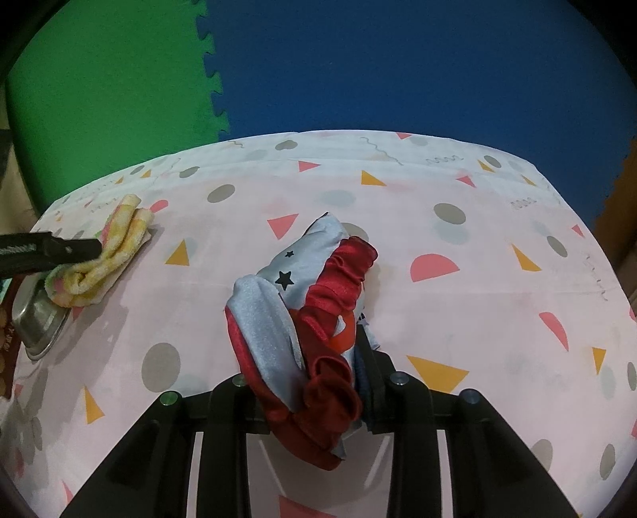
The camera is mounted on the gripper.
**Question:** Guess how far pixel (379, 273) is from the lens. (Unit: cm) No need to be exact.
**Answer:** 16 centimetres

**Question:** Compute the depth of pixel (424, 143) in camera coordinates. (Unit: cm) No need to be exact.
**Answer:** 30 centimetres

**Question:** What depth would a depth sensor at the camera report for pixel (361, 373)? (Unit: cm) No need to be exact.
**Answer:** 8 centimetres

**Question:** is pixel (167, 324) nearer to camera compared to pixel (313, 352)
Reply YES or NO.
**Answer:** NO

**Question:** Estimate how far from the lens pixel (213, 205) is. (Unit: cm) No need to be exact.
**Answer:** 22 centimetres

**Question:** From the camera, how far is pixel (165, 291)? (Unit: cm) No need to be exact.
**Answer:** 16 centimetres

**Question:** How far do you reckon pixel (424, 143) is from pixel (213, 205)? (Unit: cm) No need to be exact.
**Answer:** 30 centimetres

